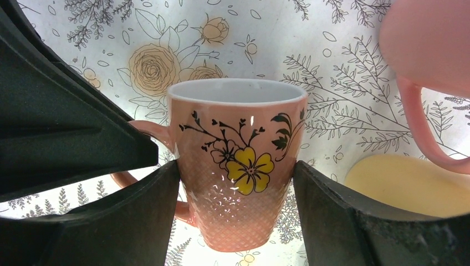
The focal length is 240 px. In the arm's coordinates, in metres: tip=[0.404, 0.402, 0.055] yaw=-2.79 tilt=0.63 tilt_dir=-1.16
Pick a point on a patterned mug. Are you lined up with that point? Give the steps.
Patterned mug: at (230, 136)
Going straight down, the gripper lands at: (235, 165)
Error right in the picture ~ 0.000 m
Error up in the picture ~ 0.028 m
Picture right, in the arm's axes = (cos(yaw), sin(yaw)) = (cos(-2.79), sin(-2.79)) = (-0.939, -0.344)
Picture up, in the arm's axes = (-sin(yaw), cos(yaw)) = (0.344, -0.939)
Move = error right * picture right + error up * picture up = 0.000 * (-0.939, -0.344) + 0.028 * (0.344, -0.939) = (0.010, -0.026) m
Goal = tip + move = (0.404, 0.402) + (0.010, -0.026) = (0.414, 0.376) m
Distance to move = sqrt(0.010**2 + (-0.026)**2) = 0.028 m
Lined up (within 0.02 m)? 0.028 >= 0.02, so no
